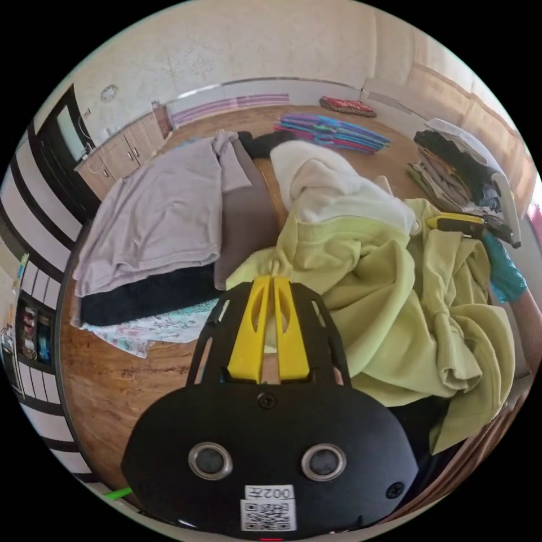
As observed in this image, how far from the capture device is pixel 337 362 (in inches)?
2.47

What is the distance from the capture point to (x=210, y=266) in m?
0.233

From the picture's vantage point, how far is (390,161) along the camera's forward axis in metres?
0.452

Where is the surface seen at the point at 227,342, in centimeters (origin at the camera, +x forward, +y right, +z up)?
(7.1, -2.2, -3.3)

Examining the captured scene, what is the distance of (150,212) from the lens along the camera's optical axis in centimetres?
27.3

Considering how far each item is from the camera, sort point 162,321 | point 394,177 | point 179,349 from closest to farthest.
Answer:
1. point 162,321
2. point 394,177
3. point 179,349

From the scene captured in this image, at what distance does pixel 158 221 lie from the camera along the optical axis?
257 millimetres

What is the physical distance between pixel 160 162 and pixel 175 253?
52.2 centimetres

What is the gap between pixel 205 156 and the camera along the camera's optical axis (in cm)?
34.9

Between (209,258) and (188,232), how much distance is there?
0.202 ft

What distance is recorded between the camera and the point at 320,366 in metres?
0.061

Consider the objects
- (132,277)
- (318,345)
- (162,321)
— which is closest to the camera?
(318,345)

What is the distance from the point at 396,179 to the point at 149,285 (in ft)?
2.393

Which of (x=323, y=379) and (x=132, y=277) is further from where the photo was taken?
(x=132, y=277)

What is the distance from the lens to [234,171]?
0.318 m

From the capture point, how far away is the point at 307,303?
9.3 centimetres

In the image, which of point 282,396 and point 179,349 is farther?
point 179,349

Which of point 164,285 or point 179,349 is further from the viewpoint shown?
point 179,349

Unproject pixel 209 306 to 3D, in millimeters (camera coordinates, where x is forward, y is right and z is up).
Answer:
(249, -106, -52)

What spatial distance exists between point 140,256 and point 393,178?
2.358 feet

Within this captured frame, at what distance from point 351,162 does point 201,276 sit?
55.4 cm

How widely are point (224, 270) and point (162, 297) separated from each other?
0.131m

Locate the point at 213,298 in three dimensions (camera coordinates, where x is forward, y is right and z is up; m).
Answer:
(0.237, -0.093, -0.037)
